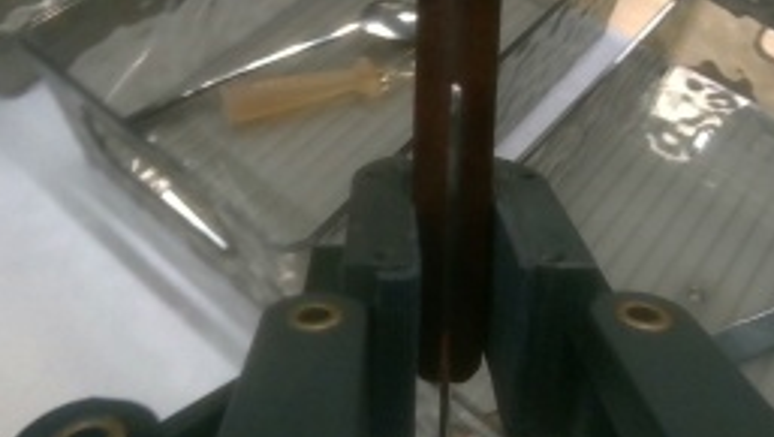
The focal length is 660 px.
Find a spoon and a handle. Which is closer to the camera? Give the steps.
Spoon: pixel (387, 19), depth ≈ 37.6 cm
Handle: pixel (263, 97), depth ≈ 31.8 cm
Depths: 31.8 < 37.6
Closer: handle
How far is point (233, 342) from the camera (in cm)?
26.1
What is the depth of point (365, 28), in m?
0.37
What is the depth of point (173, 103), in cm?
33.1
